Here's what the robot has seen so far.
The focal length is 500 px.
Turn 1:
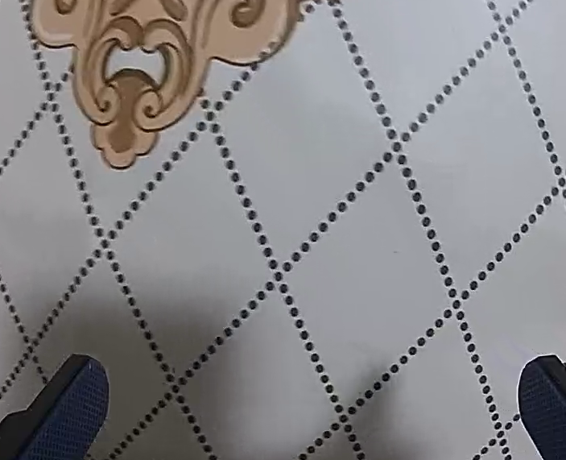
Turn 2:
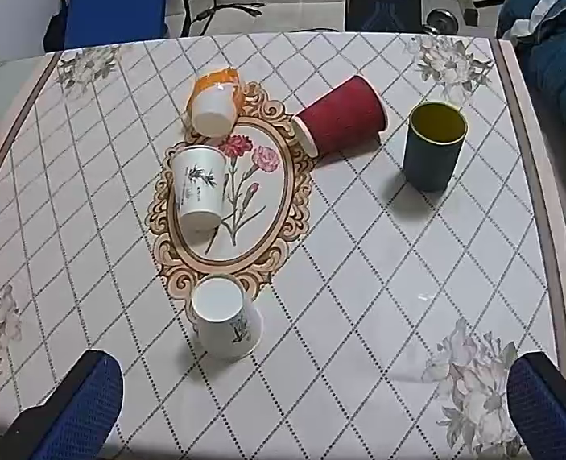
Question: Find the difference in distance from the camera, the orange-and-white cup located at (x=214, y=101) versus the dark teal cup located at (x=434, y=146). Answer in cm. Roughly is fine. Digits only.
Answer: 12

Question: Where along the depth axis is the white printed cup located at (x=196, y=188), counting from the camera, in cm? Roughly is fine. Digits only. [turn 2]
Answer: 61

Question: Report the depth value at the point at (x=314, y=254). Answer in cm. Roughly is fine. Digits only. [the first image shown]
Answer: 19

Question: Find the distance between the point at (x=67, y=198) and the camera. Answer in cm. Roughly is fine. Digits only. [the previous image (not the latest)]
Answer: 19

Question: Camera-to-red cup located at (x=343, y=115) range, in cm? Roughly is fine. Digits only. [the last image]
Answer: 65

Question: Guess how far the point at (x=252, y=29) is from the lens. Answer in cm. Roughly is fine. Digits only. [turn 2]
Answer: 139

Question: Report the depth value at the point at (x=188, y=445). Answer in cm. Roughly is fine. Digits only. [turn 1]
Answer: 20

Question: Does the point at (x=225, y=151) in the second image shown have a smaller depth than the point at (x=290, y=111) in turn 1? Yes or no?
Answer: no

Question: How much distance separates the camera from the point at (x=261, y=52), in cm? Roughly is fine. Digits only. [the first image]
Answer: 18

